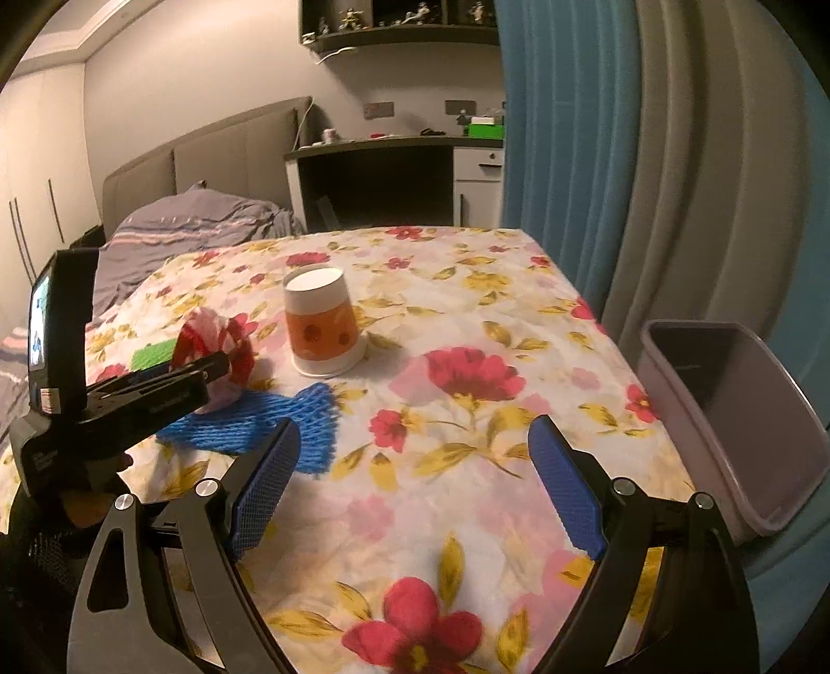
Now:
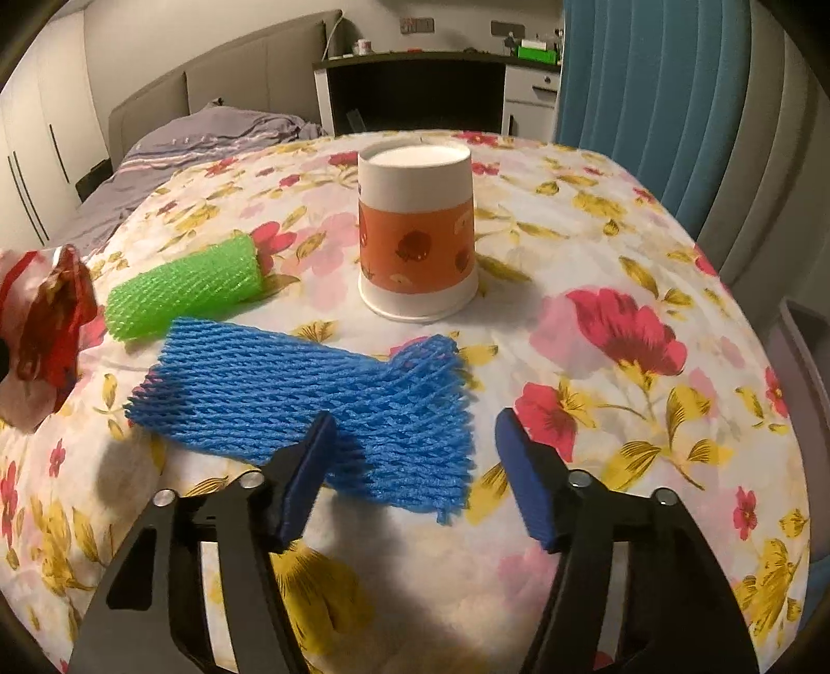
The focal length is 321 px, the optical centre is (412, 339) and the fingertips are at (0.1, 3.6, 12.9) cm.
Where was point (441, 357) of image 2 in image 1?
[320, 393]
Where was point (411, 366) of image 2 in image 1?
[303, 398]
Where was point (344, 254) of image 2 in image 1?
[287, 337]
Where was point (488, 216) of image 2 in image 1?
[387, 304]
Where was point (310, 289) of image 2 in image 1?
[264, 359]
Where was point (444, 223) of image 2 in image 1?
[327, 319]
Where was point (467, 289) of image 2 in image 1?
[352, 356]
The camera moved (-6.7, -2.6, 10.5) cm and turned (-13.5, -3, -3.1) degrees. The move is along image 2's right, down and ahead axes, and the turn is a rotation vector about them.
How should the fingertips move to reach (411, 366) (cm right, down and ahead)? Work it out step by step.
Match in image 1: (303, 398)
Lens distortion: too large to triangulate
Depth ≈ 14.1 cm
Right of the camera = (x - centre x) · depth / focal length = (411 - 412) · 14.1 / 321 = 0.0 cm
Down from the camera = (y - centre y) · depth / focal length = (366 - 339) · 14.1 / 321 = 1.2 cm
Offset = (right, down, depth) - fingertips = (0.0, 1.2, 14.1) - (0.1, 3.6, 12.9) = (-0.1, -2.4, 1.2) cm
Is that point where the fingertips would close? no
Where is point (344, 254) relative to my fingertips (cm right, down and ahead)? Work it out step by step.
Match in image 1: (287, 337)
Lens distortion: too large to triangulate
Depth ≈ 21.1 cm
Right of the camera ≈ -4.7 cm
Down from the camera ≈ -5.8 cm
Offset = (right, down, depth) - fingertips = (-4.7, -5.8, 21.1) - (0.1, 3.6, 12.9) = (-4.8, -9.4, 8.2) cm
Is that point where the fingertips would close? no
